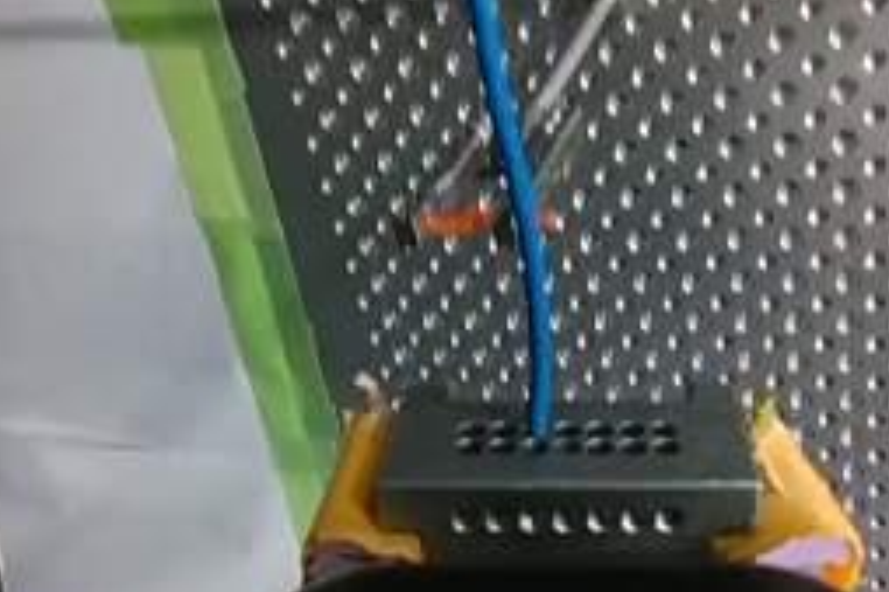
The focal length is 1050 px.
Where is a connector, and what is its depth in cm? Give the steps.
Pixel: (568, 460)
Edge pixels: (379, 477), (753, 467)
Apparent size = √((753 - 379)² + (477 - 467)²) = 374 px
True size ≈ 4.4 cm
Distance from the camera = focal length × true size / apparent size = 1050 × 4.4 / 374 = 12.4 cm
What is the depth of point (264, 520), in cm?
58.9
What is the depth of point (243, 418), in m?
0.546
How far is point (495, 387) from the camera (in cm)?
48.7
